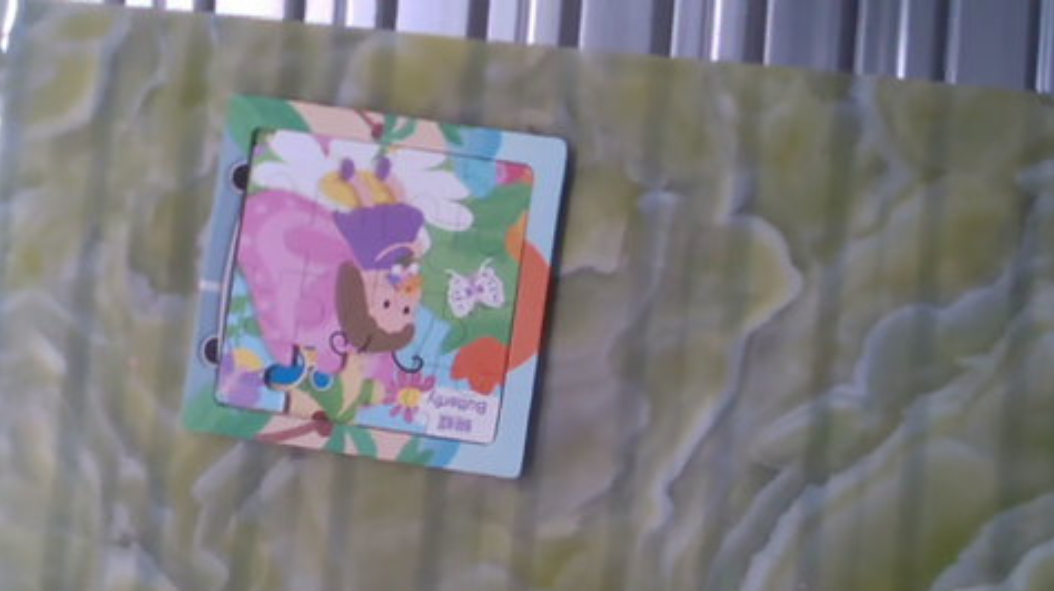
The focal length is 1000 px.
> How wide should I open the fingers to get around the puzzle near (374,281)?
5.8 inches
